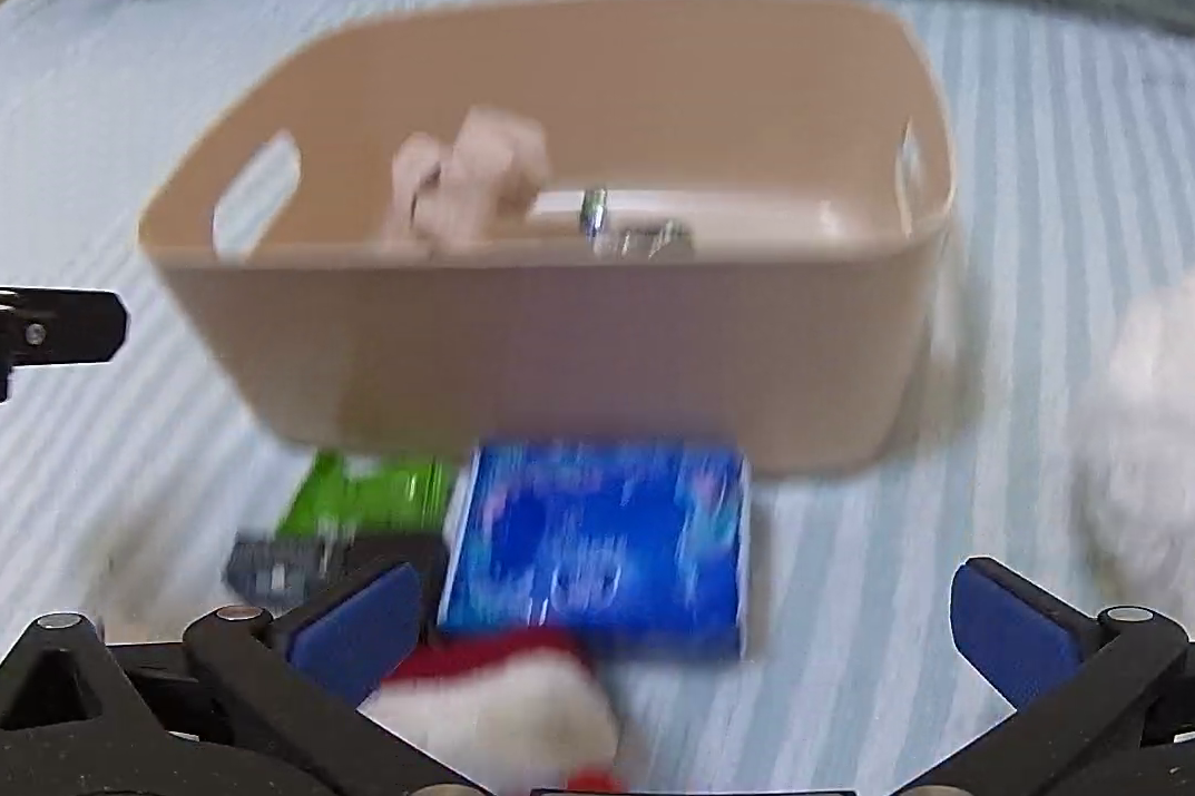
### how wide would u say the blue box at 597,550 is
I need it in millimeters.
96 mm.

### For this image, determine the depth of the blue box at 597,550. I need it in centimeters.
25.1 cm.

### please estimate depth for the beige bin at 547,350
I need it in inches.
10.1 in.

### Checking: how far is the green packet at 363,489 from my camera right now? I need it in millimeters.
297 mm.

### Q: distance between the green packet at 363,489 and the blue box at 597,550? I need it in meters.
0.107 m.

